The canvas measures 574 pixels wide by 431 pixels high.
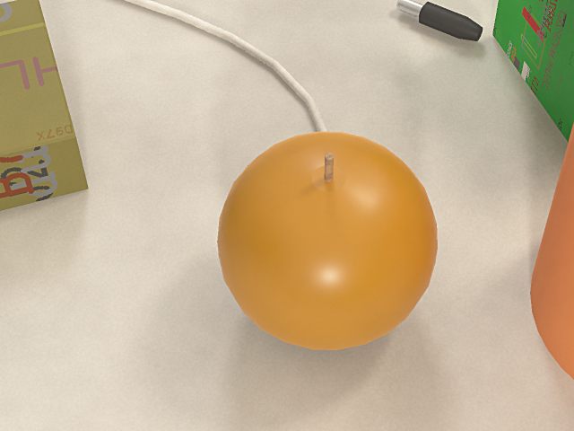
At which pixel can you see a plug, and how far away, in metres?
(442, 19), 0.460 metres

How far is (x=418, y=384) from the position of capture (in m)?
0.376

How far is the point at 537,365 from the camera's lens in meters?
0.379

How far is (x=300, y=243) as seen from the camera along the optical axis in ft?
1.112

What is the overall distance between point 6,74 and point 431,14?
161 mm

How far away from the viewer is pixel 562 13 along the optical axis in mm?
406

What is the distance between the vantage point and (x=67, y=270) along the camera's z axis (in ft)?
1.322

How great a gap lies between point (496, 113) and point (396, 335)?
0.102m

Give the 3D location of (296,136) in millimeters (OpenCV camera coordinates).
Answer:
(3, -24, 367)

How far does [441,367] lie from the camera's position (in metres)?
0.379

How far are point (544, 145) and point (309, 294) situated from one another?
5.29 inches

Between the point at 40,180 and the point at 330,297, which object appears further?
the point at 40,180

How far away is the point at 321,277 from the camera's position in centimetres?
33.9

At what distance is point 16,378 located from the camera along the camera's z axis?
379 millimetres

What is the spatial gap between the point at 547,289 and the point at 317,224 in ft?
0.264

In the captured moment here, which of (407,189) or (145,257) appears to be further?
(145,257)

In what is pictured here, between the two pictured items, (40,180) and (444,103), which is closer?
(40,180)

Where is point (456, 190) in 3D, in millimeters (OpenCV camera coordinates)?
(59, -9, 421)
